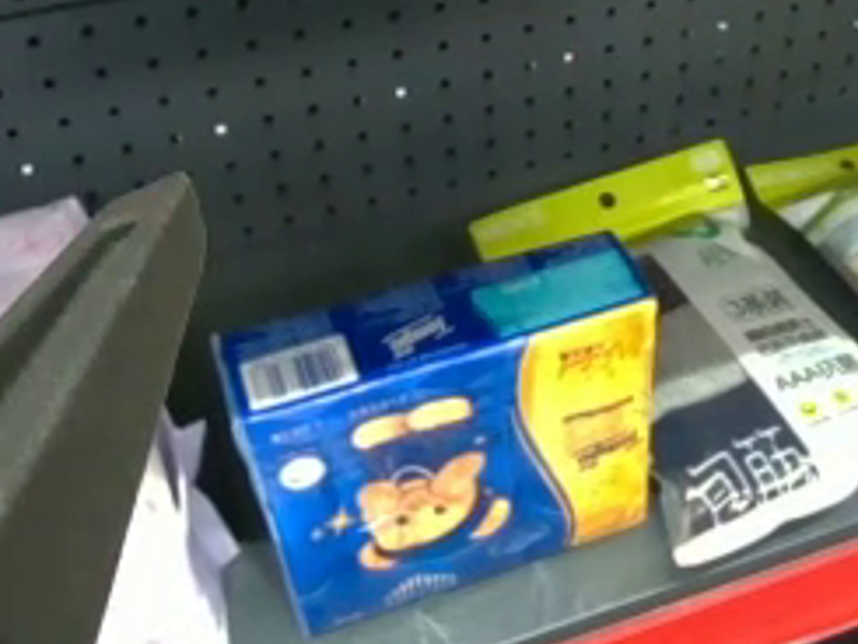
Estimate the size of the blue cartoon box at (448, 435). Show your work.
Real size ≈ 15.6 cm
Opposite edges: (257, 487), (649, 381)
Apparent size = √((649 - 257)² + (487 - 381)²) = 406 px
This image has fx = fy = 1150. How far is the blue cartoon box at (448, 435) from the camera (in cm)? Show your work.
Distance from the camera = focal length · real size / apparent size = 1150 · 15.6 / 406 = 44.2 cm
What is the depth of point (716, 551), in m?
0.503
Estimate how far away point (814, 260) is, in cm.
65.0
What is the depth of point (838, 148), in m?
0.734
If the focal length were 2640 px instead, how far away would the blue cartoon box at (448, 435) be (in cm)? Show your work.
Distance from the camera = focal length · real size / apparent size = 2640 · 15.6 / 406 = 101.4 cm
